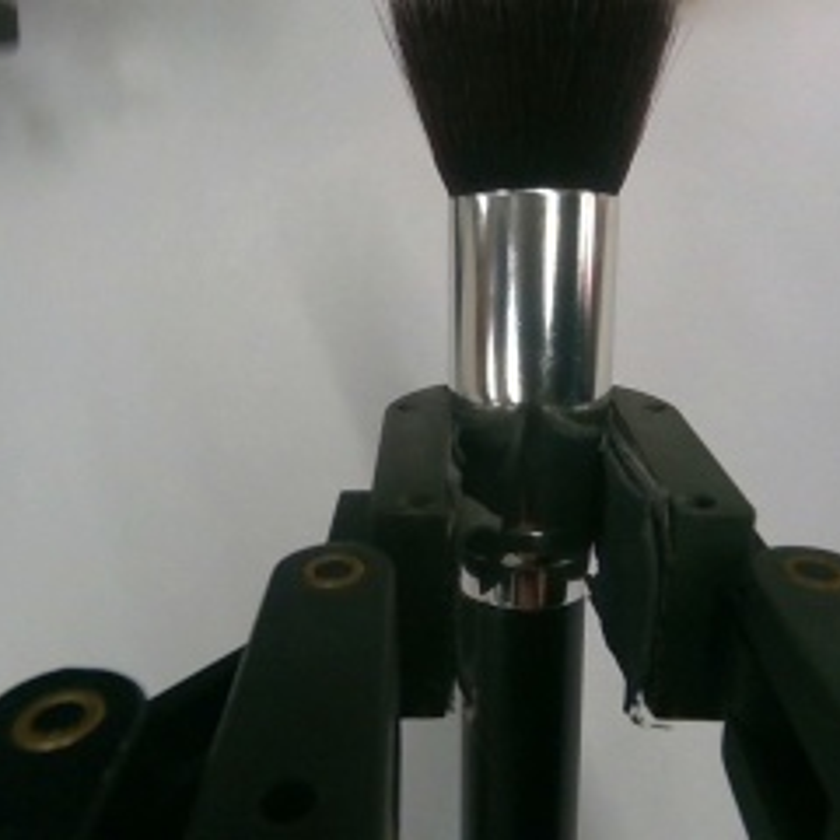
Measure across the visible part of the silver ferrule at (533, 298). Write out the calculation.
Actual size: about 2.3 cm
Edges: (533, 190), (533, 404)
Apparent size = 404 - 190 = 214 px
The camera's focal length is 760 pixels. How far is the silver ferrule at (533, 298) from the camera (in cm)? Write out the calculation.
Depth = focal length * actual size / apparent size = 760 * 2.3 / 214 = 8.2 cm
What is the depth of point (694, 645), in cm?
7.3
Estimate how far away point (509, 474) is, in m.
0.086
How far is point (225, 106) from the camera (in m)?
0.280
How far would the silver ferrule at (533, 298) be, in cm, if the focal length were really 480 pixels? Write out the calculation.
Depth = focal length * actual size / apparent size = 480 * 2.3 / 214 = 5.2 cm
